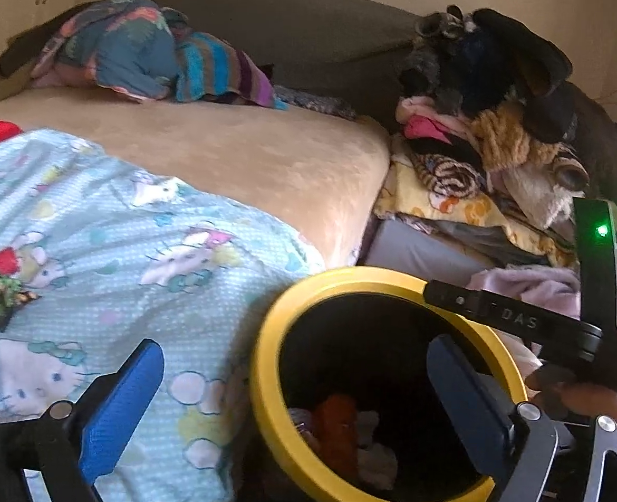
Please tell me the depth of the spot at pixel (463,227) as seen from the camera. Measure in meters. 0.935 m
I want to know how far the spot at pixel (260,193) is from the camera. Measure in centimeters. 51.0 cm
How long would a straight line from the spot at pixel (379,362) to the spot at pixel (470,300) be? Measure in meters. 0.220 m
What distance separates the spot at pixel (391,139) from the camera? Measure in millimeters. 1302 mm
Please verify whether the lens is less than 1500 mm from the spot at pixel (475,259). yes
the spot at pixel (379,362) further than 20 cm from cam yes
